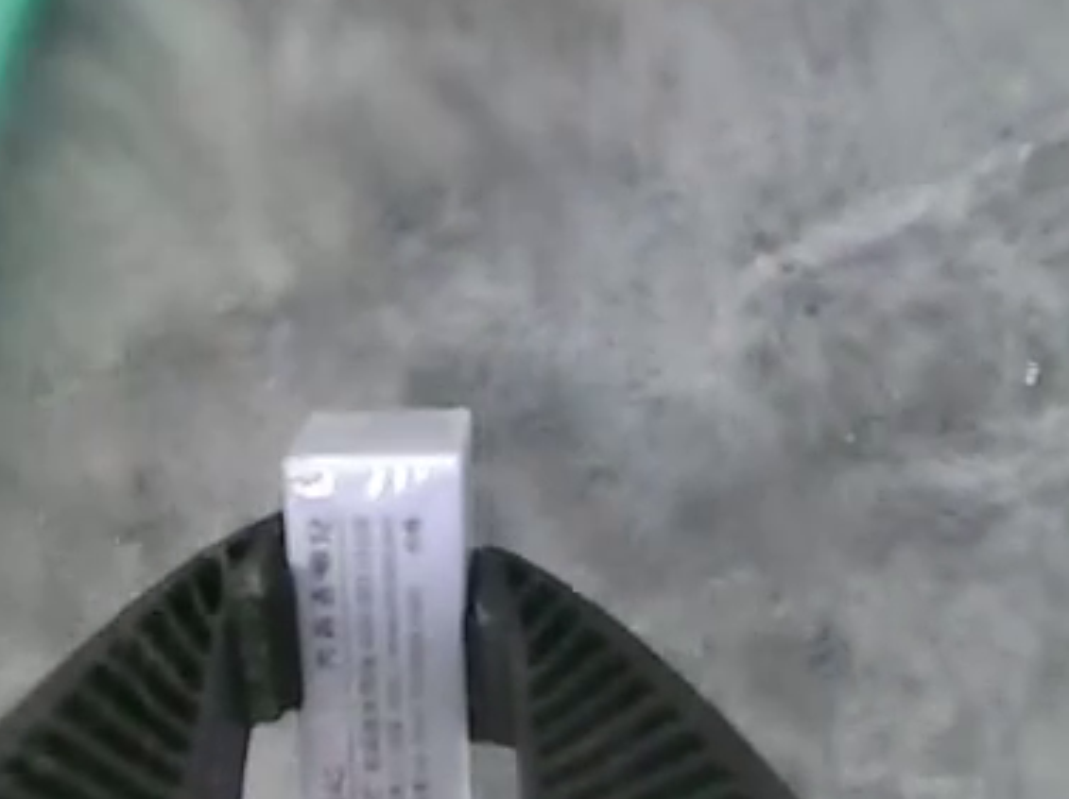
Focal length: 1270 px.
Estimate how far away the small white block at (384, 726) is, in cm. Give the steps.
Actual span ≈ 1.6 cm
Edges: (301, 728), (465, 726)
Apparent span = √((465 − 301)² + (728 − 726)²) = 164 px
Distance from the camera = focal length × actual span / apparent span = 1270 × 1.6 / 164 = 12.4 cm
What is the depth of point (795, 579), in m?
0.15
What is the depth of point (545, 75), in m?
0.14
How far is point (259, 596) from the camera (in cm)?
11.8
